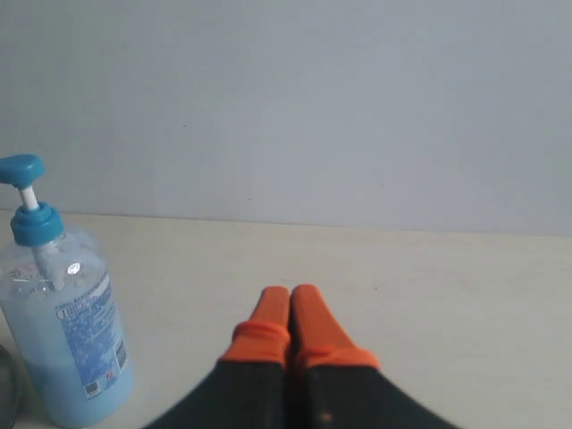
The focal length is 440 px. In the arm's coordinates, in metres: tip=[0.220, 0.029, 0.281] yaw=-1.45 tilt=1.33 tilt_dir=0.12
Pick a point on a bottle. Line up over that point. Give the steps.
Bottle: at (56, 298)
Spot straight below the gripper: below the picture
Error right in the picture ≈ -0.178 m
Error up in the picture ≈ 0.164 m
Picture right, in the arm's axes = (cos(yaw), sin(yaw)) = (cos(-1.45), sin(-1.45)) = (0.121, -0.993)
Picture up, in the arm's axes = (-sin(yaw), cos(yaw)) = (0.993, 0.121)
Move = error right × picture right + error up × picture up = -0.178 × (0.121, -0.993) + 0.164 × (0.993, 0.121) = (0.141, 0.197) m
Goal = tip + move = (0.220, 0.029) + (0.141, 0.197) = (0.361, 0.226) m
Distance to move = √(0.141² + 0.197²) = 0.242 m
Lined up to begin with (within 0.02 m)? 0.242 ≥ 0.02, so no
